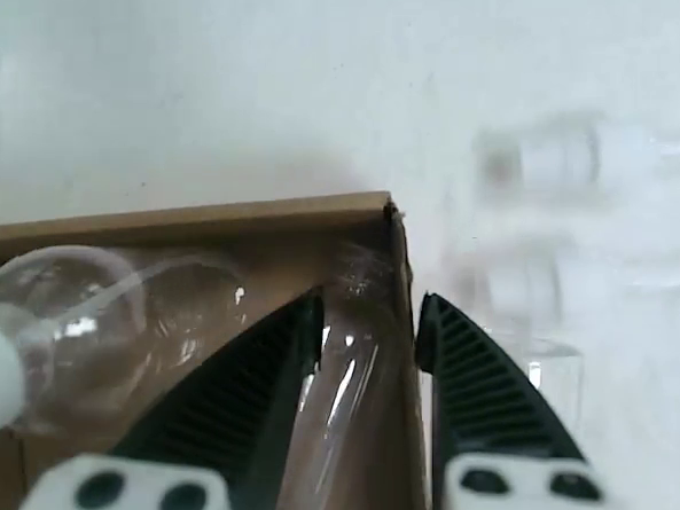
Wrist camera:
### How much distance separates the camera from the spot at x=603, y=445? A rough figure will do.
About 17 centimetres

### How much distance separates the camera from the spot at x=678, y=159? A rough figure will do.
About 17 centimetres

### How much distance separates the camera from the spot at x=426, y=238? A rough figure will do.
About 18 centimetres

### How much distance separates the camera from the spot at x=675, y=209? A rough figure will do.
About 17 centimetres

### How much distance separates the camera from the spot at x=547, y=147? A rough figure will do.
About 18 centimetres

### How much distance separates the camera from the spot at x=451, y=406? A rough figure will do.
About 10 centimetres

